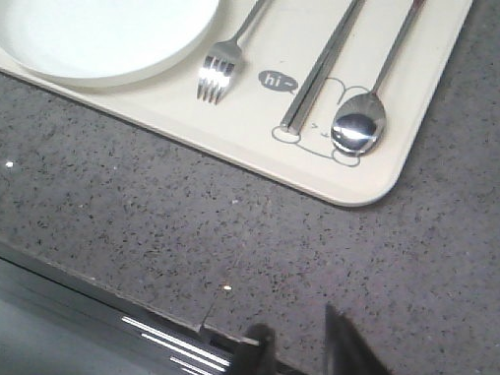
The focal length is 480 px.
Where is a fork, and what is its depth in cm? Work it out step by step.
Pixel: (222, 58)
Opposite edges: (216, 42), (241, 53)
Span in pixels = √((241 − 216)² + (53 − 42)²) = 27 px
True span ≈ 2.1 cm
Distance from the camera = focal length × true span / span in pixels = 480 × 2.1 / 27 = 37.3 cm
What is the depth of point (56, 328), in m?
1.06
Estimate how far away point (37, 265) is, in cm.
31.0
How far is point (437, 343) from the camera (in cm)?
28.8
